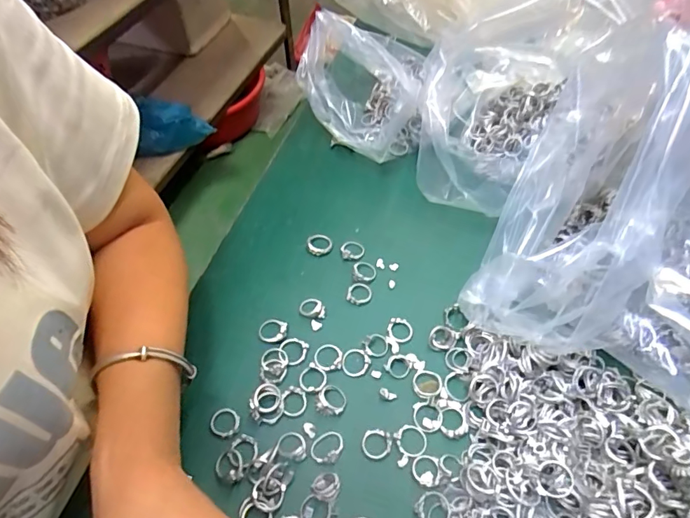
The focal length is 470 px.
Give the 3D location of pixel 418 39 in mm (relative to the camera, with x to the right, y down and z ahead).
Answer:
(98, -295, 633)

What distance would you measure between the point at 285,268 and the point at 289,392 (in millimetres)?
115

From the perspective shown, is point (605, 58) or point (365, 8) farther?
point (365, 8)

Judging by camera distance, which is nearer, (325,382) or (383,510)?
(383,510)

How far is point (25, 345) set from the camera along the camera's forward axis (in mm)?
203

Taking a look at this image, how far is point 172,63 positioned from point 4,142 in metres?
1.499

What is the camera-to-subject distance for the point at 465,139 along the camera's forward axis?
491mm

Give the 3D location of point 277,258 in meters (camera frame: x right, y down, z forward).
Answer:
(-0.060, -0.001, 0.421)

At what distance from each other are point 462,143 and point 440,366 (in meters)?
0.245

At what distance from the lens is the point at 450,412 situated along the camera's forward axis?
0.341m

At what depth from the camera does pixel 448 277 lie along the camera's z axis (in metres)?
0.406

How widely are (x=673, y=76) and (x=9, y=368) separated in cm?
34.8

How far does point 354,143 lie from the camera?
1.593 feet

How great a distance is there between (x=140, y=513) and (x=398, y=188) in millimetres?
353

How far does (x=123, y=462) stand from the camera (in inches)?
8.81

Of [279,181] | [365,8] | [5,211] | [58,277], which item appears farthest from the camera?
[365,8]

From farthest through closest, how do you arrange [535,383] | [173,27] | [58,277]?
[173,27] → [535,383] → [58,277]

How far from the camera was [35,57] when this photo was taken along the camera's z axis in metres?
0.239

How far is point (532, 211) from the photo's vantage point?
368mm

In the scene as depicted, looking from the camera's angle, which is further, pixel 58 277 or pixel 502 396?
pixel 502 396

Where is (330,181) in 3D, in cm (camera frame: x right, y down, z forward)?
(-1.5, -7.9, 48.2)

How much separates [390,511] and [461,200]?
0.920 feet

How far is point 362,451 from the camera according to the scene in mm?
326
